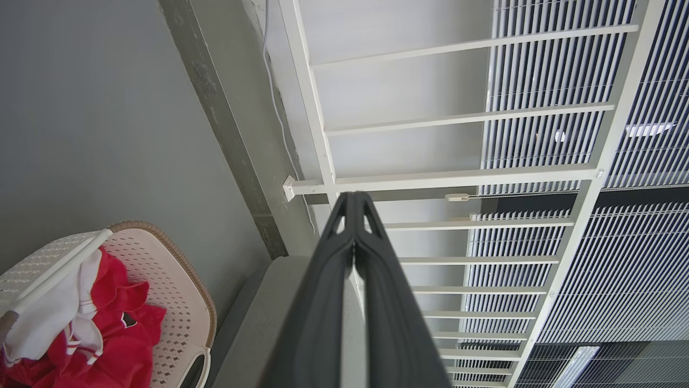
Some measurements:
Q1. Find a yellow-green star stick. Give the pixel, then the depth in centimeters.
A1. I'd need a view that shows the yellow-green star stick, and this one doesn't.

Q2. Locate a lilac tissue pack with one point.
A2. I can't see the lilac tissue pack here.

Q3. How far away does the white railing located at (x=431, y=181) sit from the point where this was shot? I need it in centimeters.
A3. The white railing located at (x=431, y=181) is at a depth of 84.4 cm.

